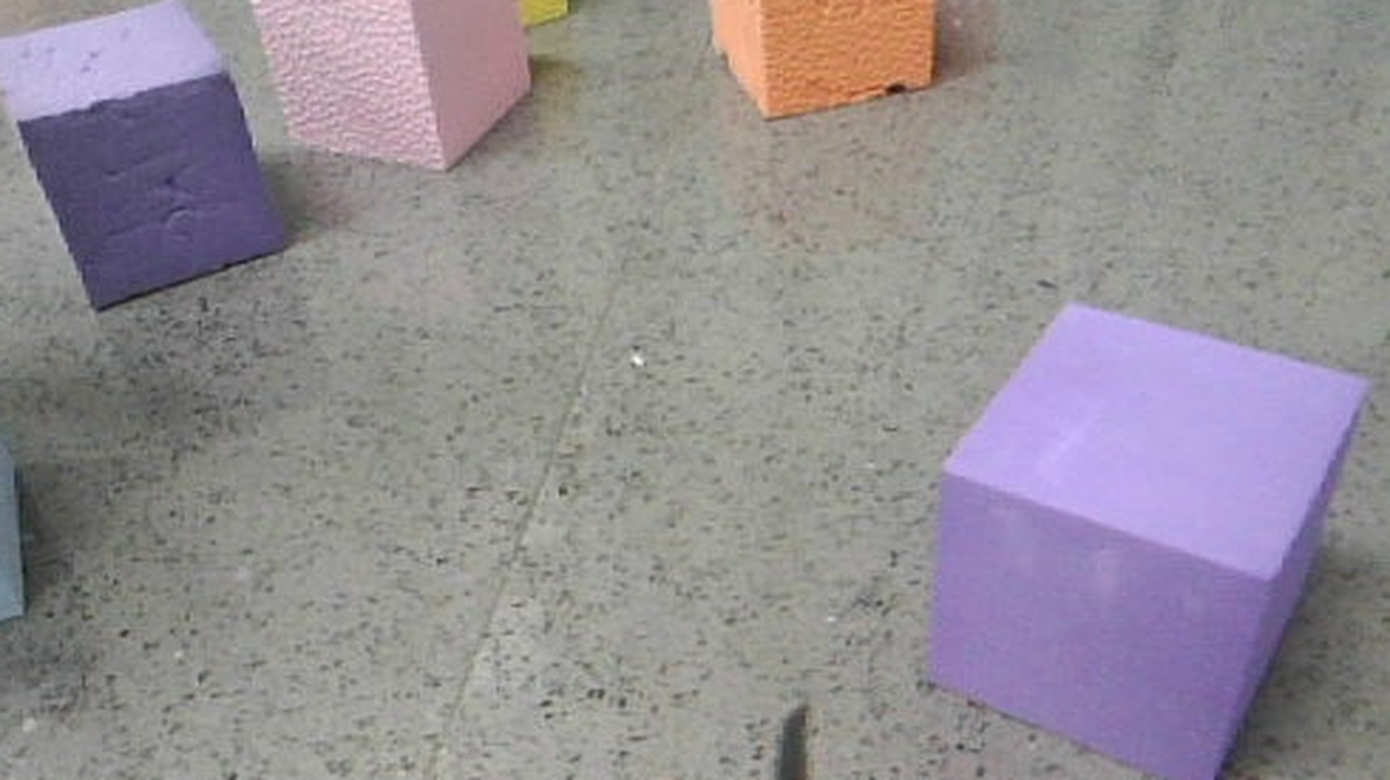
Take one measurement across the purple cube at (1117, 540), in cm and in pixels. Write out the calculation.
Real size ≈ 8.2 cm
Endpoints: (1043, 727), (1199, 337)
Size in the image = sqrt((1199 - 1043)^2 + (727 - 337)^2) = 420 px
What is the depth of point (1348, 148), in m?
0.44
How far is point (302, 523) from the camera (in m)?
0.34
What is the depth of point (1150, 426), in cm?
25.5
